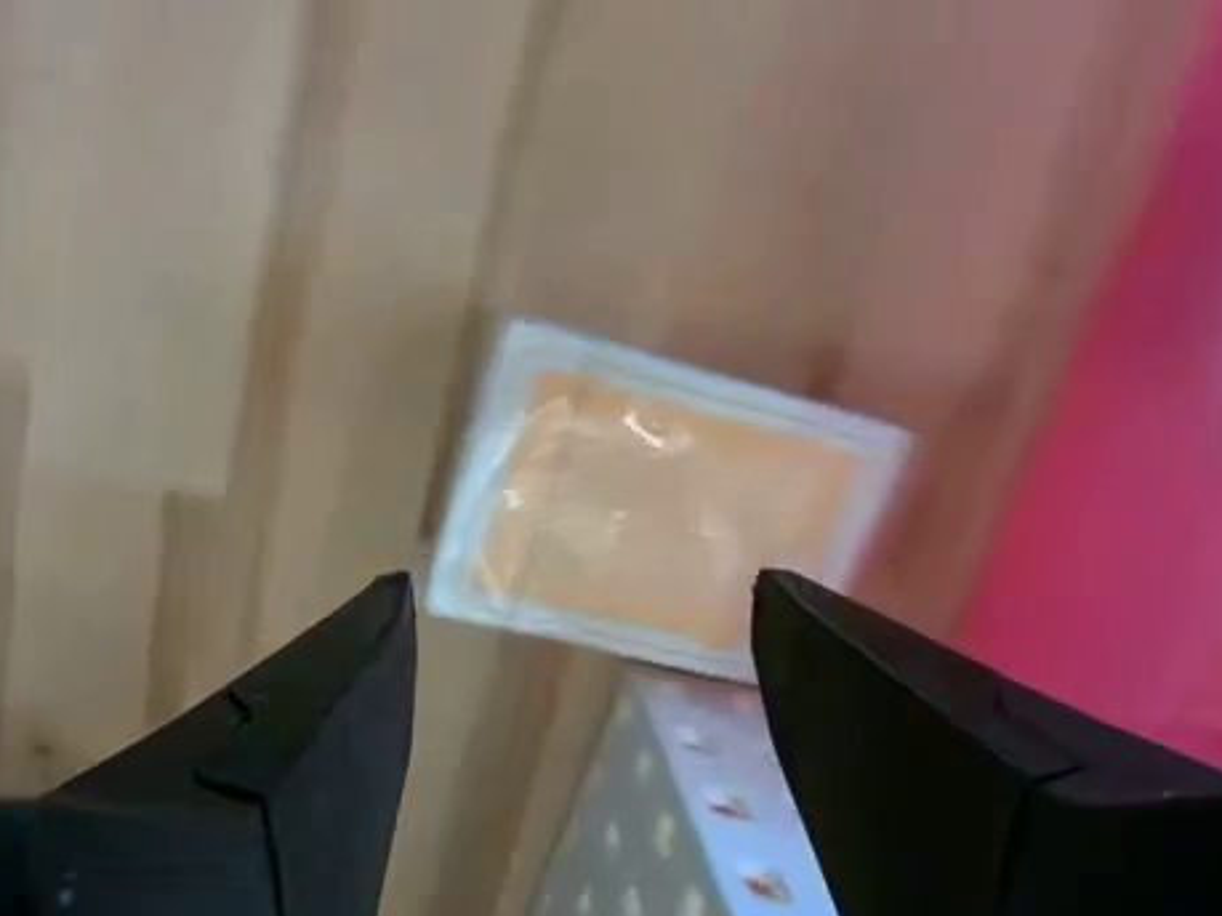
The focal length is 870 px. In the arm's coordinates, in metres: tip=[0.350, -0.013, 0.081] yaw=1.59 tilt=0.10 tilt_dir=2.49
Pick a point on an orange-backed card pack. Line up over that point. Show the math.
Orange-backed card pack: at (658, 477)
Where the gripper would land: (551, 471)
Offset right in the picture ≈ 0.023 m
Offset up in the picture ≈ -0.001 m
Picture right, in the arm's axes = (cos(yaw), sin(yaw)) = (cos(1.59), sin(1.59)) = (-0.019, 1.000)
Picture up, in the arm's axes = (-sin(yaw), cos(yaw)) = (-1.000, -0.019)
Move = offset right × picture right + offset up × picture up = 0.023 × (-0.019, 1.000) + (-0.001) × (-1.000, -0.019) = (0.001, 0.023) m
New position = tip + move = (0.350, -0.013) + (0.001, 0.023) = (0.351, 0.010) m
Length of the move = √(0.001² + 0.023²) = 0.023 m
Lined up before moving (within 0.02 m)? 0.023 ≥ 0.02, so no
